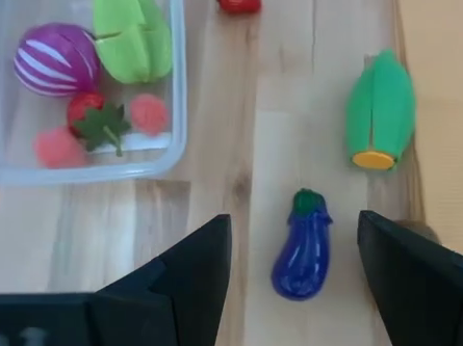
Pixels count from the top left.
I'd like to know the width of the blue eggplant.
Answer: 0.028 meters
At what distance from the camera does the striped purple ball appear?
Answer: 0.205 meters
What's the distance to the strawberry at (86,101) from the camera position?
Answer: 0.216 meters
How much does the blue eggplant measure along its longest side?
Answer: 0.071 meters
